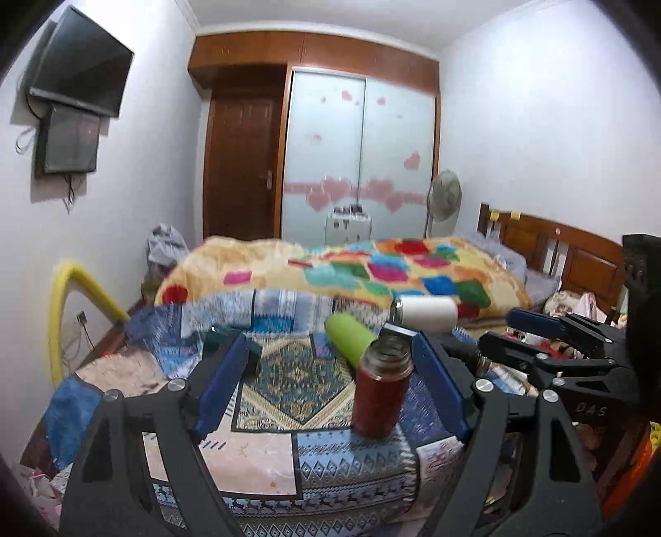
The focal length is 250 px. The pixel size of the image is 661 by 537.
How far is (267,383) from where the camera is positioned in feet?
1.171

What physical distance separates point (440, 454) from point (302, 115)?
244.9 cm

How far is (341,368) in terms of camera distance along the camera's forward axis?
0.409 metres

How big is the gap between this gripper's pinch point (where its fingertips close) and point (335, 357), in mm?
336

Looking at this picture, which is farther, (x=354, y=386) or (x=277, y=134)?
(x=277, y=134)

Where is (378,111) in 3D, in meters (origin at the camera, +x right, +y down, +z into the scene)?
(0.446, -1.484, 2.093)

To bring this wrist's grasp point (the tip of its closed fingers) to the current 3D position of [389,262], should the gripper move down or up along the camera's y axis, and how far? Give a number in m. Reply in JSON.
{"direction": "up", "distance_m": 0.048}

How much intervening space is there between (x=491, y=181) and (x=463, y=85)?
1033mm

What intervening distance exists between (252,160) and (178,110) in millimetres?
1067

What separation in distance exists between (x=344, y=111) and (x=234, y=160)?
4.427 ft

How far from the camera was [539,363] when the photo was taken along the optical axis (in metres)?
0.107

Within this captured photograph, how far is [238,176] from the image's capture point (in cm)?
263.0

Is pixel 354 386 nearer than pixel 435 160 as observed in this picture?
Yes

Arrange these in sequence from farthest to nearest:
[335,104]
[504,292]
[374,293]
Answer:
[335,104] → [504,292] → [374,293]

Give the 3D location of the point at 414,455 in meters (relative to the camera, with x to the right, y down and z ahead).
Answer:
(0.099, 0.227, 0.230)

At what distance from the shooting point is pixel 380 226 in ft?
7.959

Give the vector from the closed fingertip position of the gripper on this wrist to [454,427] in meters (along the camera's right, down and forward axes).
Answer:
(0.039, 0.017, -0.069)

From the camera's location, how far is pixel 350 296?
30.19 inches

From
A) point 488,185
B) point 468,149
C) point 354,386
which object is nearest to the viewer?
point 354,386

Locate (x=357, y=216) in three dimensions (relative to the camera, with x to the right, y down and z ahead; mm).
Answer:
(205, -401, 2033)

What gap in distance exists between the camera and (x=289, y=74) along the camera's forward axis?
1822mm

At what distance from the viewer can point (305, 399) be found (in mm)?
330

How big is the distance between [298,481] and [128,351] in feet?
1.718

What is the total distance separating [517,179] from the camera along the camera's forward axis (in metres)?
1.306

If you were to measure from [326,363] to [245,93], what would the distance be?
10.102 feet

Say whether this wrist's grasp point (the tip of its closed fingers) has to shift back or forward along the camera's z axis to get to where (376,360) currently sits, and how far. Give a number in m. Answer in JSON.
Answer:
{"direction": "forward", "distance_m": 0.112}

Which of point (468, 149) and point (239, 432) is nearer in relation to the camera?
point (239, 432)
